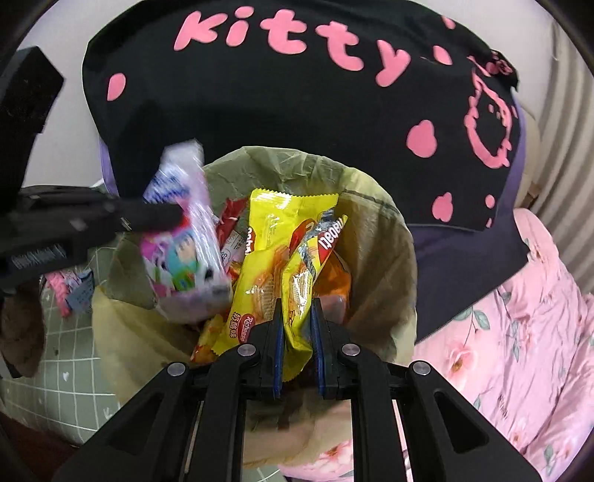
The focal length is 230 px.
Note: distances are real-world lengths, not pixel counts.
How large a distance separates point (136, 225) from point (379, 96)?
0.278 metres

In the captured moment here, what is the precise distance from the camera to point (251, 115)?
0.635 feet

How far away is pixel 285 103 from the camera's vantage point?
0.643 ft

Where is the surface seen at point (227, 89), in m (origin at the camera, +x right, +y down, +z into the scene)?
(-0.068, -0.156, 0.176)

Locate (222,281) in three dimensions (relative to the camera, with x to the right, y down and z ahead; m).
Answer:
(-0.045, 0.019, 0.132)

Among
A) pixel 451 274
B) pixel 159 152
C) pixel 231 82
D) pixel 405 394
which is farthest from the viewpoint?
pixel 451 274

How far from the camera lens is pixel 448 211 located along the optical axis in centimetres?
42.1

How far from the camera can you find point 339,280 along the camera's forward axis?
143 mm

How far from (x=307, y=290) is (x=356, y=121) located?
0.706 feet

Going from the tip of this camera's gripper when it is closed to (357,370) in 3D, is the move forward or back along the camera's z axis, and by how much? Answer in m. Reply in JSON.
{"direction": "back", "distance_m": 0.061}

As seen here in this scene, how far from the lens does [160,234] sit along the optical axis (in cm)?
12.0

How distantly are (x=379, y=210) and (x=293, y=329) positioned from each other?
91mm

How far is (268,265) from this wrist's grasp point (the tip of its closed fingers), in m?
0.033

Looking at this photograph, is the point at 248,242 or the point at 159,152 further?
the point at 159,152

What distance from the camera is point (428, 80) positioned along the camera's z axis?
0.711 ft

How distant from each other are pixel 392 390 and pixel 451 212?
0.497 meters

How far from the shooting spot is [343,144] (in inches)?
9.59

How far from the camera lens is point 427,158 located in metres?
0.311

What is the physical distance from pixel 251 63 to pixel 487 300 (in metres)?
0.626

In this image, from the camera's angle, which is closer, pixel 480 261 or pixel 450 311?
pixel 450 311

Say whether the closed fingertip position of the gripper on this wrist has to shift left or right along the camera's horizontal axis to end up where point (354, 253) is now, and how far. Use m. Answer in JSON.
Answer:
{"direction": "right", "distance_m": 0.036}

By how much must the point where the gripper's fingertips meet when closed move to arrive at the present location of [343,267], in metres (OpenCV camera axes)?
(0.029, -0.025, 0.018)

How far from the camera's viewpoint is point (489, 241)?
478 millimetres

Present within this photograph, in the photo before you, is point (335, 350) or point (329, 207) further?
point (329, 207)

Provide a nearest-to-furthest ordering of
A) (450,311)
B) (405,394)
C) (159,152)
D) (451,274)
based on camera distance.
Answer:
(405,394) < (159,152) < (450,311) < (451,274)

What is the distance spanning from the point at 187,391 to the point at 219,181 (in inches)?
6.84

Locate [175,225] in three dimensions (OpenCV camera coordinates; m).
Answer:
(-0.072, -0.014, 0.122)
